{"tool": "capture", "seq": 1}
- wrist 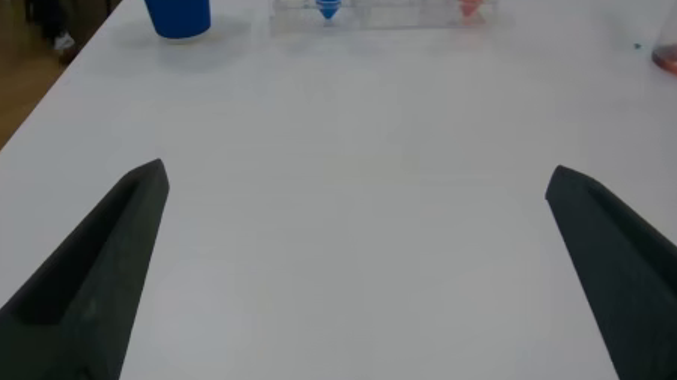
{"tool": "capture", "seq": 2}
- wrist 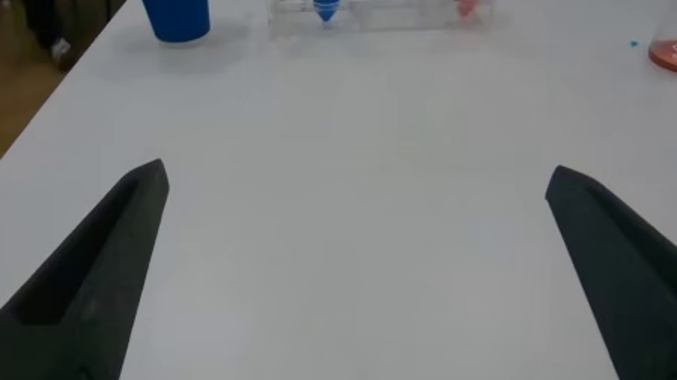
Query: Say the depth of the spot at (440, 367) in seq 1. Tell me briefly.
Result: It's about 0.238 m away.
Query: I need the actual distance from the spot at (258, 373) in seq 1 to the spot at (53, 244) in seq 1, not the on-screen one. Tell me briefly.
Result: They're about 0.162 m apart.
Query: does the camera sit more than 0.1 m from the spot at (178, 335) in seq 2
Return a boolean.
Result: True
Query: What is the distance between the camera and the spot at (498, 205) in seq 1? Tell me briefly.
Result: 0.323 m or so.
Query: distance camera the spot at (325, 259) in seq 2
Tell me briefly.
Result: Looks like 0.289 m.
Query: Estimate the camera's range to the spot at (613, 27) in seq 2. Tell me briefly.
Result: Depth: 0.524 m.
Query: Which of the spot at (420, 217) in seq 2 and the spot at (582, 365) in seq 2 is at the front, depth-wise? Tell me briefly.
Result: Closer: the spot at (582, 365) in seq 2
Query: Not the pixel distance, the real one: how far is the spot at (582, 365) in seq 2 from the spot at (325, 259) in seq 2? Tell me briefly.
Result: It's about 0.143 m.
